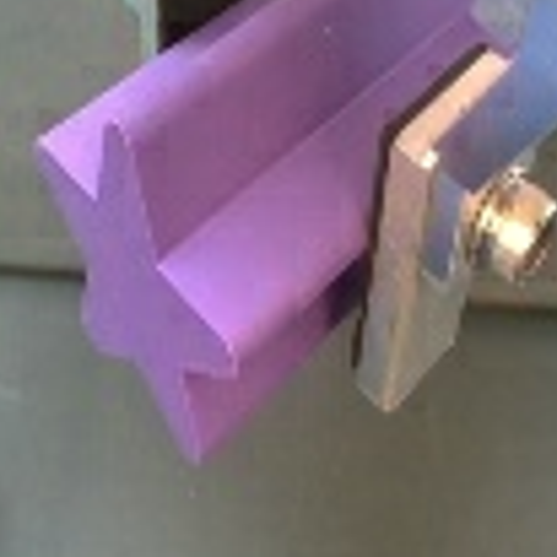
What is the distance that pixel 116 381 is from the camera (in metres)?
0.328

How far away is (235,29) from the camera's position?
0.132 meters

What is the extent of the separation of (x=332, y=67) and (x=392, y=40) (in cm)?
1.4

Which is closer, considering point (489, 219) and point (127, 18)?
point (489, 219)

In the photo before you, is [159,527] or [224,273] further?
[159,527]

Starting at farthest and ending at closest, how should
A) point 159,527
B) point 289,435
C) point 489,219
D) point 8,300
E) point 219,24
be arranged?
1. point 8,300
2. point 289,435
3. point 159,527
4. point 219,24
5. point 489,219

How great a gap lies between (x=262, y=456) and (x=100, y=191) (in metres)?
0.196

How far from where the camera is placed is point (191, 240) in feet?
0.415

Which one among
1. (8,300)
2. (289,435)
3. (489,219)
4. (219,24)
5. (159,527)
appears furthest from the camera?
(8,300)

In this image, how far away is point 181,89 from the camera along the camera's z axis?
122mm

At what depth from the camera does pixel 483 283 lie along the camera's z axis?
34.5 centimetres

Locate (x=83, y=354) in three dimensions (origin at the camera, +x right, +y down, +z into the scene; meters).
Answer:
(-0.078, 0.023, 0.334)

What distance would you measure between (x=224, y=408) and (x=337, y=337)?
0.685 ft

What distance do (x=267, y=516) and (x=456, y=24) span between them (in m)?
0.175

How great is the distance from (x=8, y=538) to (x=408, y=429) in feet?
0.493

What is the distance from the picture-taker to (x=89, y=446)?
0.312m

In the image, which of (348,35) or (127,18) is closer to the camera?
(348,35)

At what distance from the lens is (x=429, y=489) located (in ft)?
1.008

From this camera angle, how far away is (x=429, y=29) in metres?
0.155

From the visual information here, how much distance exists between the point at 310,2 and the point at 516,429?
0.714 ft

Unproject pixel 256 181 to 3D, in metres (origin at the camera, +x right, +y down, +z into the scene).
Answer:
(-0.003, -0.011, 0.134)

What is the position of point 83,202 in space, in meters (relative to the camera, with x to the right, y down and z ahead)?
(-0.030, -0.009, 0.132)

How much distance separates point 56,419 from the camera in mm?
318
